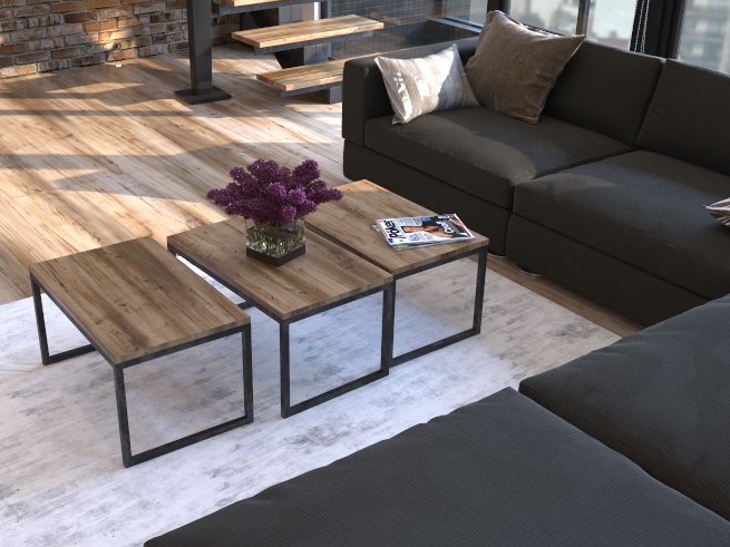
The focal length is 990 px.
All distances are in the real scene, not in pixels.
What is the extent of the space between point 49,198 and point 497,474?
9.60 ft

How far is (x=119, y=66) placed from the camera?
6.41m

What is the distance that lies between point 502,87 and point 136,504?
2.56 meters

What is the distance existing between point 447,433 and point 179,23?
16.9ft

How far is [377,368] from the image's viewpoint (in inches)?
123

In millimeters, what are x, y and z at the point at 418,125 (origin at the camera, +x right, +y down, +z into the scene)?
(223, -623, 4182)

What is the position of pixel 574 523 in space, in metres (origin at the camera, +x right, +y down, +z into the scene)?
(0.41, 0.49, 1.94)

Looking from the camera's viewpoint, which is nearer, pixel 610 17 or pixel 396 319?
pixel 396 319

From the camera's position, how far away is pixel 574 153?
13.0ft

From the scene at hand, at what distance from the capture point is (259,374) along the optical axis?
10.1ft

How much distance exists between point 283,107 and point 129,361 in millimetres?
3359

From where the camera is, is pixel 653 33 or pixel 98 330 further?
pixel 653 33

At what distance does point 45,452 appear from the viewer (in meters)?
2.68

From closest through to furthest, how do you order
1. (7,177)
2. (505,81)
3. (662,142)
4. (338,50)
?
(662,142) < (505,81) < (7,177) < (338,50)

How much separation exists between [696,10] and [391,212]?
6.35 feet

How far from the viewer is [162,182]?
4560 mm

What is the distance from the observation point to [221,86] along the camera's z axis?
19.8ft

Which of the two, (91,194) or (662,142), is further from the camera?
(91,194)

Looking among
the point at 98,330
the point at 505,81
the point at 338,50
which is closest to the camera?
the point at 98,330

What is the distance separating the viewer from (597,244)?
343 cm

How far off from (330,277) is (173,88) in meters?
3.42

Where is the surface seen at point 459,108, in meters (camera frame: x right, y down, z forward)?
(0.42, -0.73, 4.40)

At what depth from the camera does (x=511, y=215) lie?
3.74 meters
